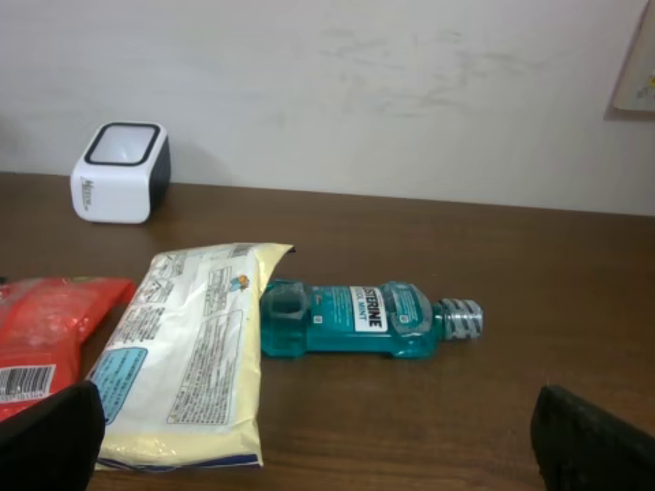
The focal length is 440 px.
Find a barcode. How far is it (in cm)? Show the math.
Location: (14, 383)
Edge pixels: (13, 367), (17, 401)
Apparent size = sqrt((17 - 13)^2 + (401 - 367)^2) = 34 px
Physical size: about 2.1 cm
Distance from the camera = focal length * physical size / apparent size = 440 * 2.1 / 34 = 27.2 cm
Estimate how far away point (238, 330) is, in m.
0.298
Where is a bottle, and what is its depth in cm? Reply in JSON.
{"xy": [369, 319], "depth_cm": 33.4}
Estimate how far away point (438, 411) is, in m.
0.303
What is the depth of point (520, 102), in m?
0.555
